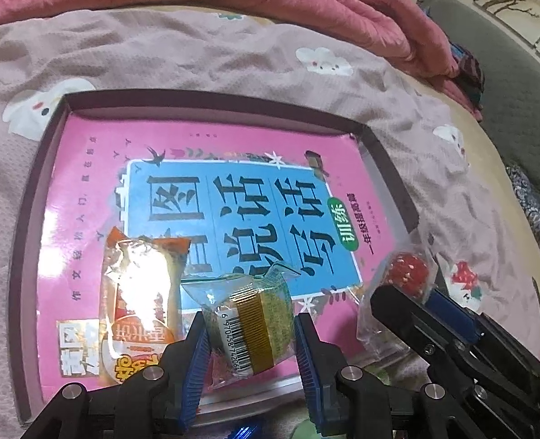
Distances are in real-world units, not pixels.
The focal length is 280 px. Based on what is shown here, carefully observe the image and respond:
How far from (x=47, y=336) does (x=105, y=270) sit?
55mm

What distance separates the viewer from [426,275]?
0.124 m

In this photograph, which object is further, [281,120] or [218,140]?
[281,120]

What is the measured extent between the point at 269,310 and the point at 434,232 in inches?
10.21

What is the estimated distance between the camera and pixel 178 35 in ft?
0.928

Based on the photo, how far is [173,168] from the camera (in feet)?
0.641

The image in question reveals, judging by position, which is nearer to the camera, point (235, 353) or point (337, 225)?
point (235, 353)

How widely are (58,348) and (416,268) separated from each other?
0.194 m

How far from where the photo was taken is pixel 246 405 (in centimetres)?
11.4

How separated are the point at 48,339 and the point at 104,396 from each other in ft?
0.272

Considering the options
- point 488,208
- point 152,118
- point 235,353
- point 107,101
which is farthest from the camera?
point 488,208

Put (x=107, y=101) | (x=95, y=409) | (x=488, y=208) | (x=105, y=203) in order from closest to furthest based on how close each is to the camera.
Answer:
(x=95, y=409) → (x=105, y=203) → (x=107, y=101) → (x=488, y=208)

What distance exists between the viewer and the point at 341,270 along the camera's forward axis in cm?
20.4

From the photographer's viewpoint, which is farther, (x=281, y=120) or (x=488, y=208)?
(x=488, y=208)

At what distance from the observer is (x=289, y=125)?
26.5 centimetres

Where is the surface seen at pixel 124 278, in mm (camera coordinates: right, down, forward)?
(-71, 28, 121)

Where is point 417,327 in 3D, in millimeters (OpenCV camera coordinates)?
(64, 44, 100)

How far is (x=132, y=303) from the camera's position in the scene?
0.116m

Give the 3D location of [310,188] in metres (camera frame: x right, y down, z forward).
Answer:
(0.035, -0.027, 0.238)

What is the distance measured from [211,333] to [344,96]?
31.4cm

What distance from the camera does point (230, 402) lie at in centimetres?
11.8

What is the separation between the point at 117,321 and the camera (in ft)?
0.351

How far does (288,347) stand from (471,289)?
29.6 centimetres
